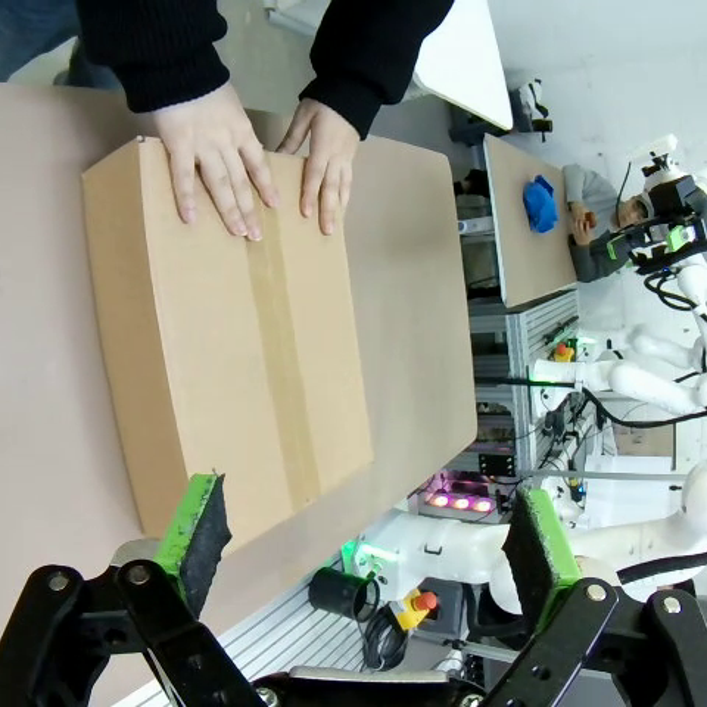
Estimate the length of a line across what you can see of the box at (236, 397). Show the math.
True size ≈ 30.1 cm
Edges: (210, 199), (255, 536)
Size in the image = √((255 - 210)² + (536 - 199)²) = 340 px
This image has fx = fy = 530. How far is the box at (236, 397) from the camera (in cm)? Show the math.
Depth = focal length × true size / size in the image = 530 × 30.1 / 340 = 46.9 cm
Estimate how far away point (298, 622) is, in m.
0.871
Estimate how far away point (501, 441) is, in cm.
203.2
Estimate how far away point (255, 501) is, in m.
0.467
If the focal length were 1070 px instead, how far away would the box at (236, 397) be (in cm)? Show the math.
Depth = focal length × true size / size in the image = 1070 × 30.1 / 340 = 94.7 cm
